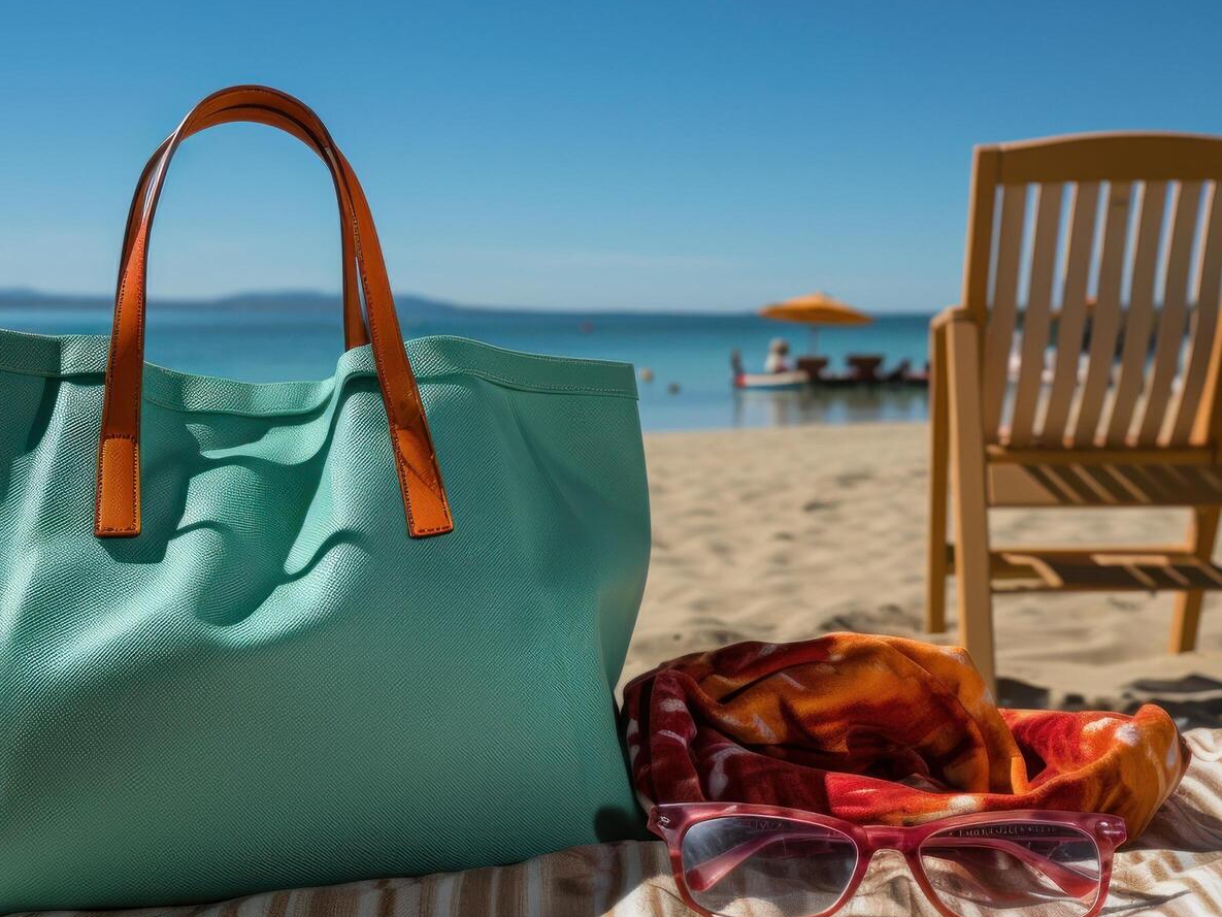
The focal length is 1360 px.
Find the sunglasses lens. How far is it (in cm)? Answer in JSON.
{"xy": [1015, 873], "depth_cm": 47.3}
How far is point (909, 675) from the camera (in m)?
0.568
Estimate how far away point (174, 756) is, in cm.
45.7
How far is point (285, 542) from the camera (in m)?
0.517
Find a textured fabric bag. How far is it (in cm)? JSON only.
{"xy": [213, 596], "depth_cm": 47.8}
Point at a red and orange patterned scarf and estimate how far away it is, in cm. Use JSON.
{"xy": [883, 735], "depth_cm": 57.0}
